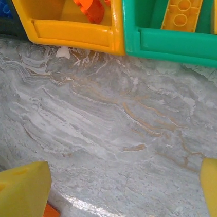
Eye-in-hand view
Prompt: how to center the jaws on the containers located at (x=189, y=47)? left or right, up or down, how much
[m] Answer in JSON. Count left and up as positive.
Response: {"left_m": -0.056, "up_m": 0.035}

Prompt: How far ahead of your fingertips is the containers located at (x=189, y=47), counting only the way the gripper faces, in m? Answer in JSON.
Response: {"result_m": 0.101}

